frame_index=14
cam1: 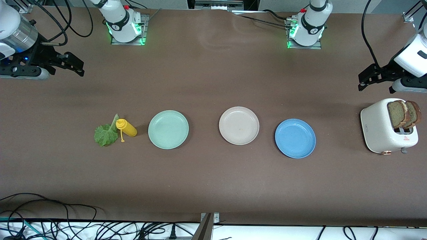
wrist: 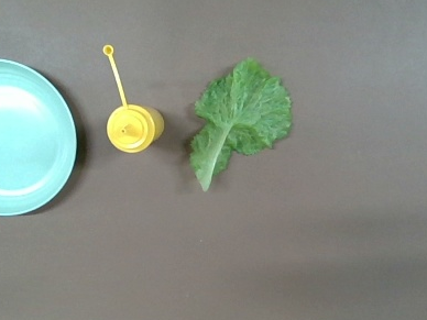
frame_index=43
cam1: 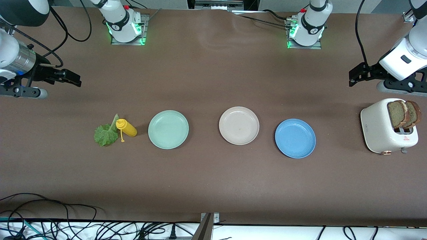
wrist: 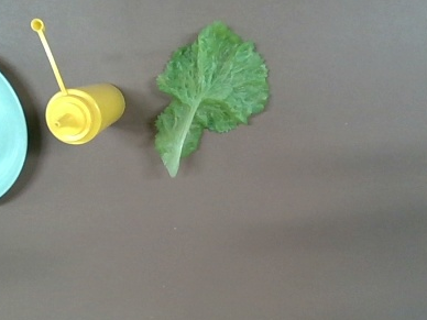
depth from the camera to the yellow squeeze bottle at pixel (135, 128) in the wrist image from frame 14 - 41 centimeters
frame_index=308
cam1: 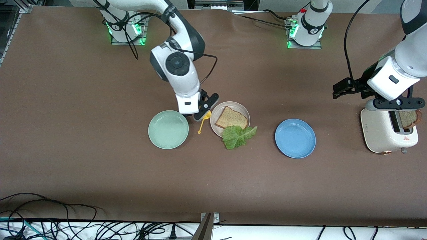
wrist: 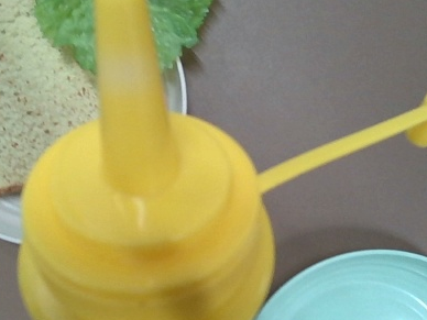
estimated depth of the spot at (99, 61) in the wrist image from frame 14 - 55 centimeters
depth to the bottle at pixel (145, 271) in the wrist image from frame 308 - 7 centimeters
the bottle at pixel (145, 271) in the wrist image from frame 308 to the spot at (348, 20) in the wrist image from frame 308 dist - 30 centimeters
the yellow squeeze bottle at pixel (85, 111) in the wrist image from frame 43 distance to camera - 35 centimeters
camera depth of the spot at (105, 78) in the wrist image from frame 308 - 7 centimeters
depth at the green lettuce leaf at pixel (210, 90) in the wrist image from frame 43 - 48 centimeters
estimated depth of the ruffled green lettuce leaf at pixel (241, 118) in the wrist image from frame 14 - 54 centimeters
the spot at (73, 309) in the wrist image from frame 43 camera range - 55 centimeters
